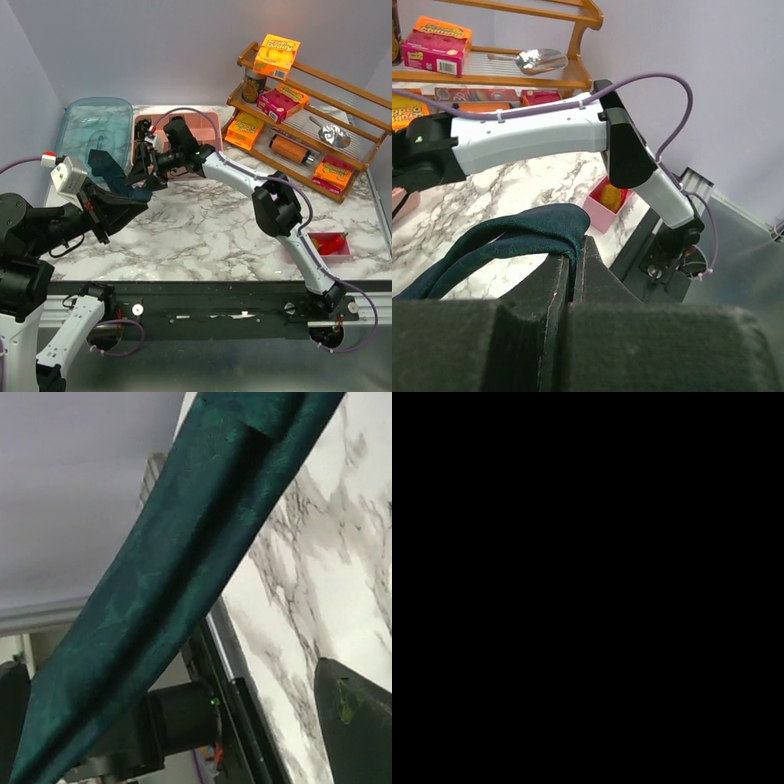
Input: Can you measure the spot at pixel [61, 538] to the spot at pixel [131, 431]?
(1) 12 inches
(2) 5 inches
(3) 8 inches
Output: 3
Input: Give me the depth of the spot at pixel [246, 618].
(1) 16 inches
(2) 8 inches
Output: 1
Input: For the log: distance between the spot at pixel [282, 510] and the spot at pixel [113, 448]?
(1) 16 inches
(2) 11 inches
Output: 2
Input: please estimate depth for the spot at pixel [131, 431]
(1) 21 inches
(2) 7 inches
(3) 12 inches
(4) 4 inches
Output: 1
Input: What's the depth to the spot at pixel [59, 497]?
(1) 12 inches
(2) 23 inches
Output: 2
